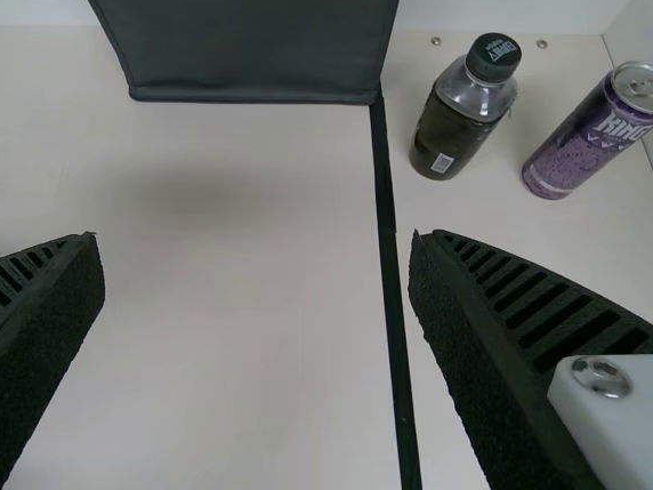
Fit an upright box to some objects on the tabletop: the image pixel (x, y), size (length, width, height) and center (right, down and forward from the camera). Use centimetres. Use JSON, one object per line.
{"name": "plastic bottle", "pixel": [466, 103], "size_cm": [6.2, 4.9, 16.8], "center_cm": [12.7, -11.8, 43.7]}

